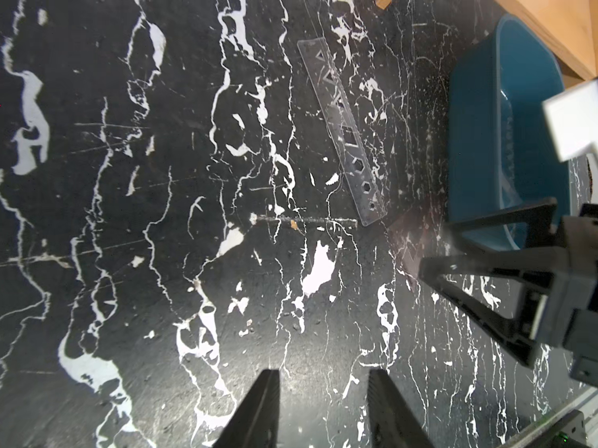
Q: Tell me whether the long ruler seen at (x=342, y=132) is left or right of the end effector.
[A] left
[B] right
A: B
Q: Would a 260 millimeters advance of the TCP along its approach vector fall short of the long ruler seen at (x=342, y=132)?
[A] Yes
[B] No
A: B
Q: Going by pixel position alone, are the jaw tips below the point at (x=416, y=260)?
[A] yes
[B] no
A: A
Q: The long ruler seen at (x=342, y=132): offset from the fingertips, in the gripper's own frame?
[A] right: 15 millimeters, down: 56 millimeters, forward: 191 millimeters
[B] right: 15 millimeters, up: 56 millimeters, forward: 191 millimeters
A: B
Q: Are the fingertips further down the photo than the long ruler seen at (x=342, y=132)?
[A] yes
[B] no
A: A
